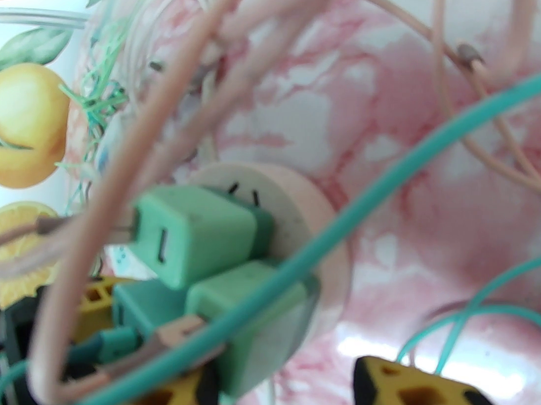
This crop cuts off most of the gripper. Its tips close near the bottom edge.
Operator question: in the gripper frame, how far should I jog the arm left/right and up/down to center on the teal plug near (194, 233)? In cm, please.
left by 3.0cm and up by 3.5cm
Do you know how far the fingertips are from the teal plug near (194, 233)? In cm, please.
5.3cm
